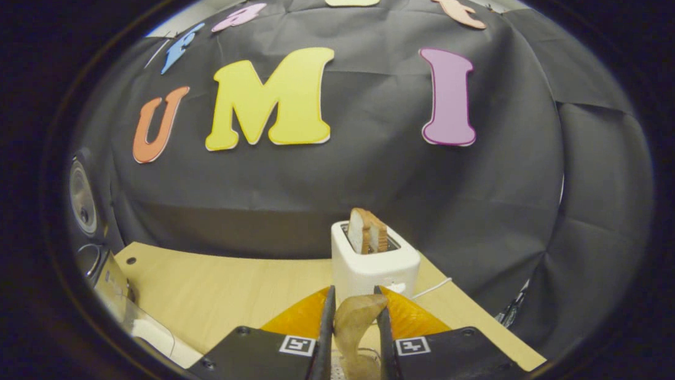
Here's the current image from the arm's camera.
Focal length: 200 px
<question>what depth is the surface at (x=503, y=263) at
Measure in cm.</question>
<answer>About 42.5 cm.</answer>
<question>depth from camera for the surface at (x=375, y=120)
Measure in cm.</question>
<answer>The depth is 42.2 cm.</answer>
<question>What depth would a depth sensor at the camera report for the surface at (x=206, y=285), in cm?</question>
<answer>It's roughly 37.4 cm from the lens.</answer>
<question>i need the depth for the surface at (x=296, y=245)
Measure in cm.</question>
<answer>I'd say 52.5 cm.</answer>
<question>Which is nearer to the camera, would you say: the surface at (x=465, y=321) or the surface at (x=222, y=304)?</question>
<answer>Going with the surface at (x=465, y=321).</answer>
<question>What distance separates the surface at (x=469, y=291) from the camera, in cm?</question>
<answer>I'd estimate 46.7 cm.</answer>
